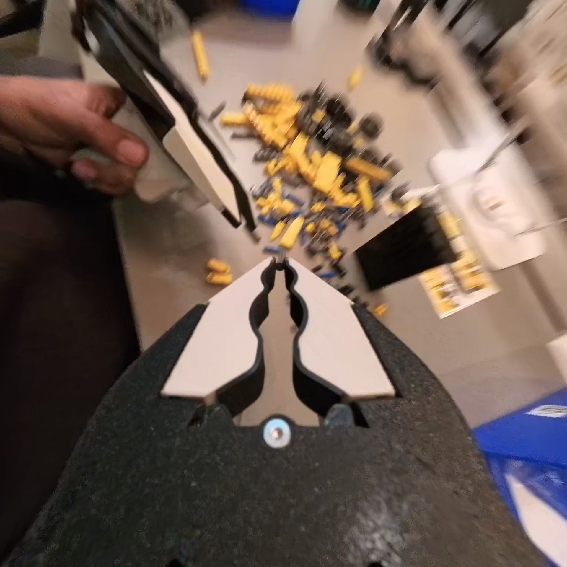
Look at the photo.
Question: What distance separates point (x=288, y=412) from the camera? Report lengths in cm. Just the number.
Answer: 22.9

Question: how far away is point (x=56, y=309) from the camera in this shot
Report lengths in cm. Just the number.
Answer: 18.1

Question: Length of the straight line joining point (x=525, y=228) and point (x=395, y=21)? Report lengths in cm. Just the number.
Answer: 53.0

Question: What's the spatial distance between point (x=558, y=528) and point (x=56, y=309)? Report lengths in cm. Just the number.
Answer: 55.6

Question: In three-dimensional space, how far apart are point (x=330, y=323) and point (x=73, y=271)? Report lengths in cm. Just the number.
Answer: 22.2

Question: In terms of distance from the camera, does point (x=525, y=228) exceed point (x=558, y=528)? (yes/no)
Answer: Yes

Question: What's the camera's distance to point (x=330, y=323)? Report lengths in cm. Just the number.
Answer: 8.7

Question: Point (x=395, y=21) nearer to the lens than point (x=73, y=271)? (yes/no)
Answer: No

